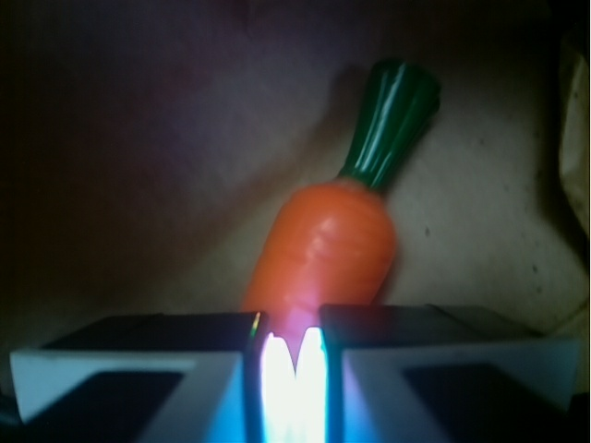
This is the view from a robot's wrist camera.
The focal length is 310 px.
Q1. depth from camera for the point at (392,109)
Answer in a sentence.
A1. Measured from the camera, the point at (392,109) is 7 centimetres away.

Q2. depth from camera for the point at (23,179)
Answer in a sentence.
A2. Measured from the camera, the point at (23,179) is 7 centimetres away.

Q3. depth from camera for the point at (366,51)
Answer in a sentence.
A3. Measured from the camera, the point at (366,51) is 8 centimetres away.

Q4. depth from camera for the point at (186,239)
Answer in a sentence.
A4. Measured from the camera, the point at (186,239) is 9 centimetres away.

